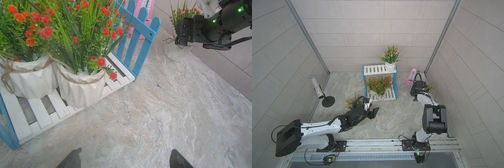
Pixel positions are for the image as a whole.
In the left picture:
side offset the pink plant at (177, 53) (inches; positive means right): 7
the pink plant at (177, 53) camera distance (inches): 18
